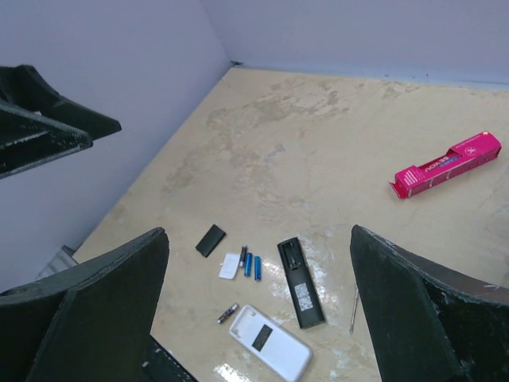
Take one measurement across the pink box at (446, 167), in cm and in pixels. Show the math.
Actual size: about 3.7 cm
Endpoints: (441, 156), (451, 177)
Apparent size = sqrt((451 - 441)^2 + (177 - 156)^2) = 23 px
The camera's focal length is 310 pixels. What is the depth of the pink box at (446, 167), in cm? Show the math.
Depth = focal length * actual size / apparent size = 310 * 3.7 / 23 = 49.9 cm
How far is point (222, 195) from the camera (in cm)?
68.7
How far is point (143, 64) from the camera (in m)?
0.798
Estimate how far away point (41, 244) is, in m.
0.745
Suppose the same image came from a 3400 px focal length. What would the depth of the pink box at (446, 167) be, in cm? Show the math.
Depth = focal length * actual size / apparent size = 3400 * 3.7 / 23 = 547.0 cm
